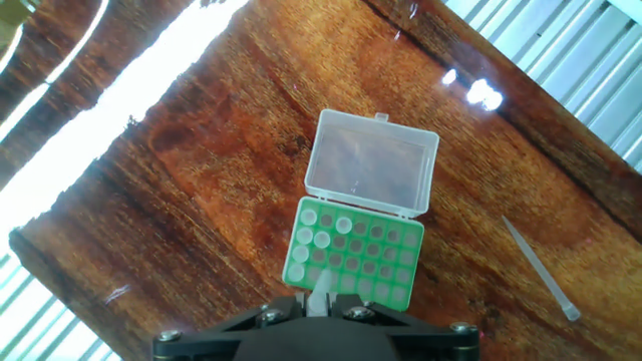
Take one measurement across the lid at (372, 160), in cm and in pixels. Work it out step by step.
Real size ≈ 13.4 cm
Edge pixels: (313, 146), (431, 174)
Size in pixels = √((431 - 313)² + (174 - 146)²) = 121 px
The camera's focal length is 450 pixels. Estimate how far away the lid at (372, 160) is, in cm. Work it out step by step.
Distance from the camera = focal length · real size / size in pixels = 450 · 13.4 / 121 = 49.8 cm
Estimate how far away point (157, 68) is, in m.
0.583
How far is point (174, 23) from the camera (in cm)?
58.5
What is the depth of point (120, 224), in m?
0.577
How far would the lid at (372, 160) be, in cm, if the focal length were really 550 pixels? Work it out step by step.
Distance from the camera = focal length · real size / size in pixels = 550 · 13.4 / 121 = 60.9 cm
